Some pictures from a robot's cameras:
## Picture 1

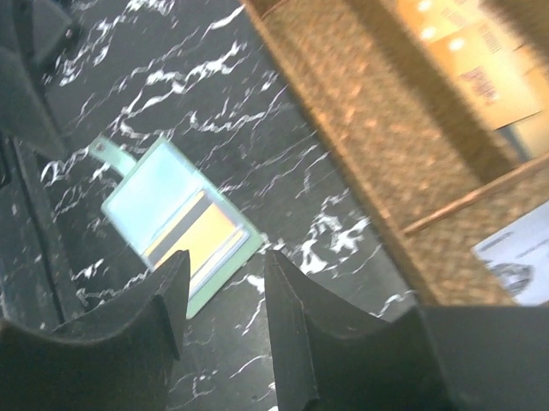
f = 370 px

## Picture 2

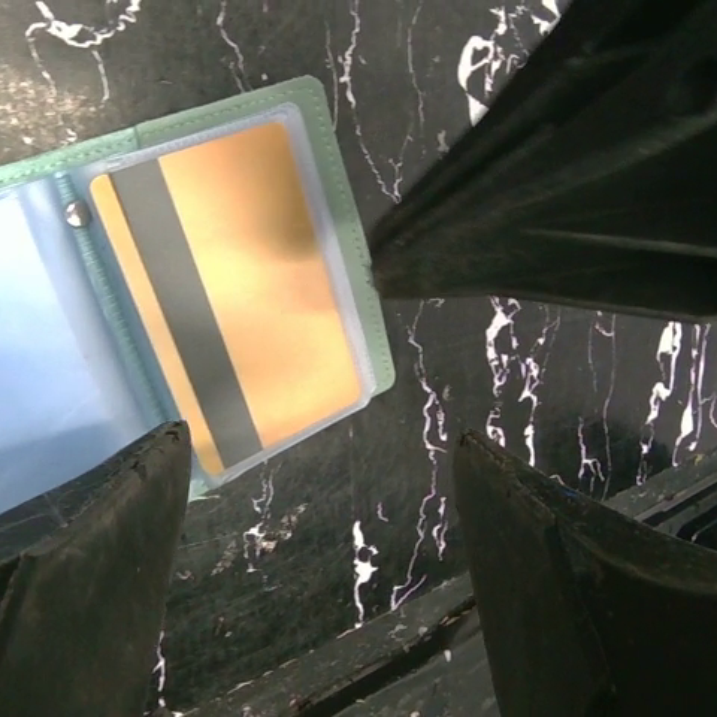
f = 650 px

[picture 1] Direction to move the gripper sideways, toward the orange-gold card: right.
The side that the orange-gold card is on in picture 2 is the left.
